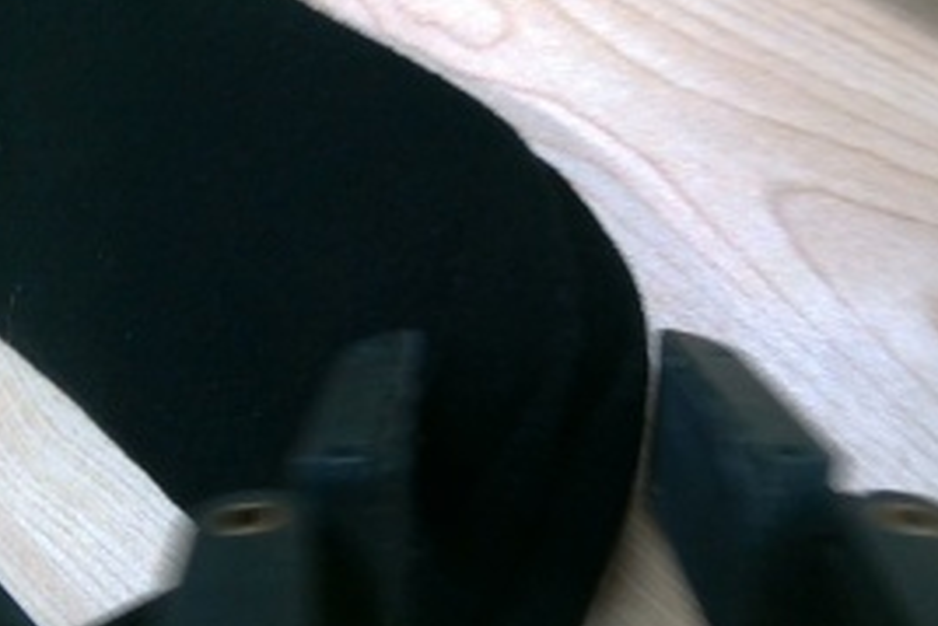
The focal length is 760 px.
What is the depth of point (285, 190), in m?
0.114
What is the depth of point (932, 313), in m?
0.112
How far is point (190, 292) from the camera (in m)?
0.114
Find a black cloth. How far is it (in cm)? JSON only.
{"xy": [201, 194], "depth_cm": 11.8}
